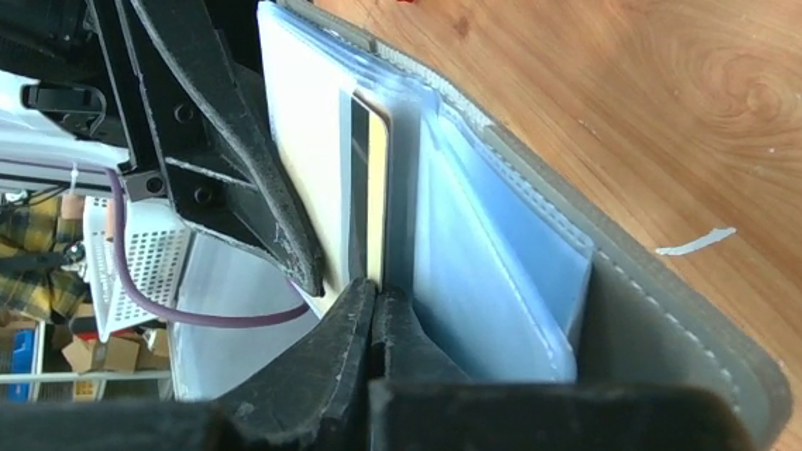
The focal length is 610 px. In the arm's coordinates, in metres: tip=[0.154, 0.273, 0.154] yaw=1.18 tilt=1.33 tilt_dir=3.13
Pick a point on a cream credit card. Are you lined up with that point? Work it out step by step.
Cream credit card: at (371, 181)
Spot straight below the gripper: (707, 317)
Gap right in the image ≈ 0.023 m (measured in the arm's xy plane; from this camera angle, the point appears left of the landing spot)
Gap up in the image ≈ 0.019 m
Image right, in the arm's axes = (cos(yaw), sin(yaw)) = (cos(1.18), sin(1.18)) = (0.381, 0.925)
Image up, in the arm's axes = (-sin(yaw), cos(yaw)) = (-0.925, 0.381)
Move = gap right * image right + gap up * image up = 0.023 * (0.381, 0.925) + 0.019 * (-0.925, 0.381) = (-0.009, 0.029) m
New position = tip + move = (0.154, 0.273) + (-0.009, 0.029) = (0.145, 0.302) m
Length of the move = sqrt((-0.009)^2 + 0.029^2) = 0.030 m
Lined up (within 0.02 m)? 0.030 >= 0.02, so no
